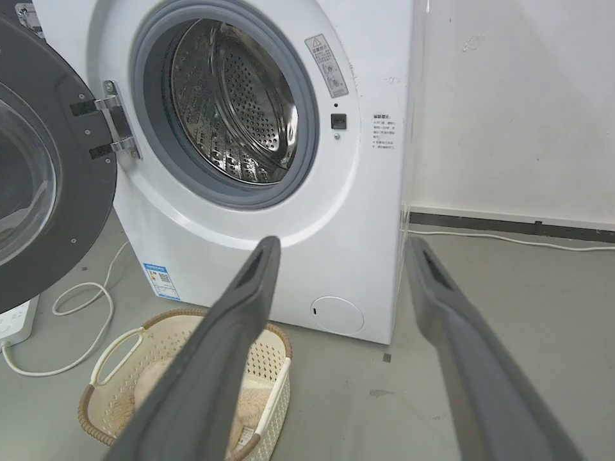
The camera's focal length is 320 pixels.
Can you tell how far the point at 60,193 is from the camera?
[A] 32.5 inches
[B] 21.0 inches
=> B
Is the point at 264,187 nearer than 20 inches to the camera or not?
[A] Yes
[B] No
=> B
How far away from the viewer does the point at 375,47 sit?
[A] 6.5 inches
[B] 14.5 inches
[C] 9.7 inches
=> B
